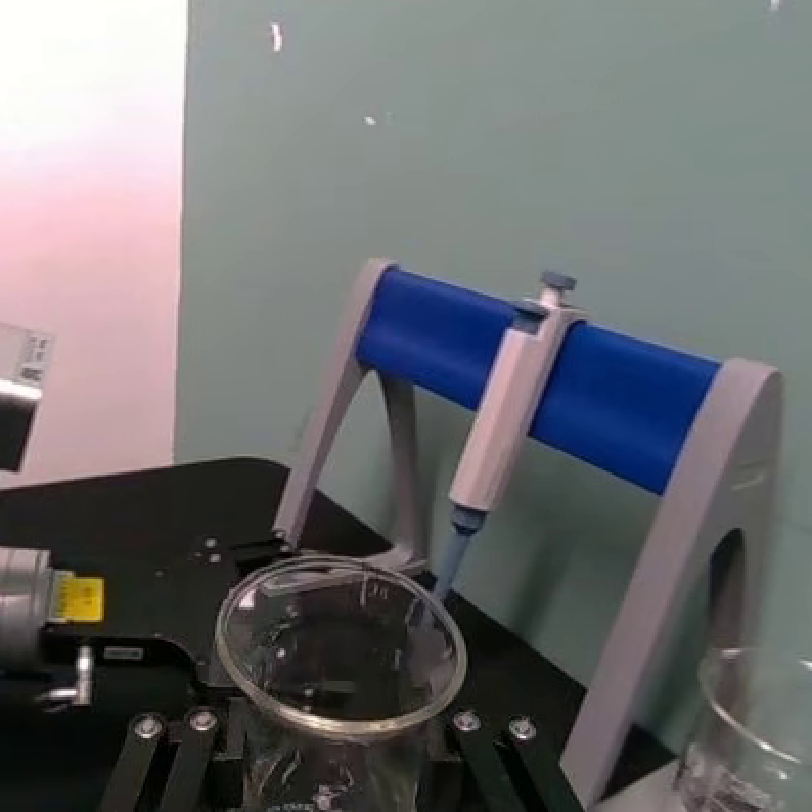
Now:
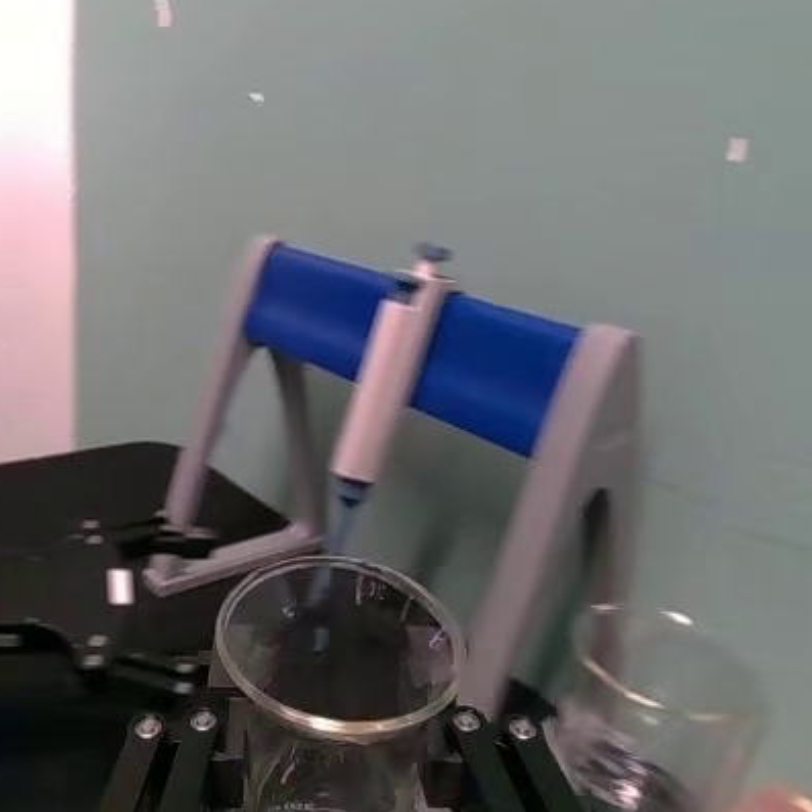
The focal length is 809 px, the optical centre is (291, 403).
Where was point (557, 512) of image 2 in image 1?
[689, 552]
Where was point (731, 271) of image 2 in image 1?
out of view
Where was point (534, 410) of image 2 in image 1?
[666, 444]
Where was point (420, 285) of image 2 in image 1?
[544, 314]
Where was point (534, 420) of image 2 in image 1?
[668, 455]
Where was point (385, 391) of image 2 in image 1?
[506, 420]
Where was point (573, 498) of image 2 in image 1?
[707, 537]
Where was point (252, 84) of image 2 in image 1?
[366, 108]
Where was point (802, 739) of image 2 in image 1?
out of view
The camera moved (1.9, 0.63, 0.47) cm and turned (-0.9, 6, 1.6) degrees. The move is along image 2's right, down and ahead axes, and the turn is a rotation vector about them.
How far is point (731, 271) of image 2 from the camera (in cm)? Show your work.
In image 1: out of view, so can't triangulate
Estimated depth: about 41.5 cm
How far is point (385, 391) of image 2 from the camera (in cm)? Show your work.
In image 1: (506, 420)
Lens distortion: small
With the camera's turn undone = (506, 420) rotated by (0.9, -6, -1.6) degrees = (418, 402)
Parallax in x = 418 - 385 = 33 px
Pixels from centre = 418 - 291 = 127 px
Depth = (focal length * move right - pixels from centre * move ahead) / parallax = (809 * 1.9 - 127 * 0.47) / 33 = (1537.1 - 59.69) / 33 = 1477.41 / 33 = 44.8 cm
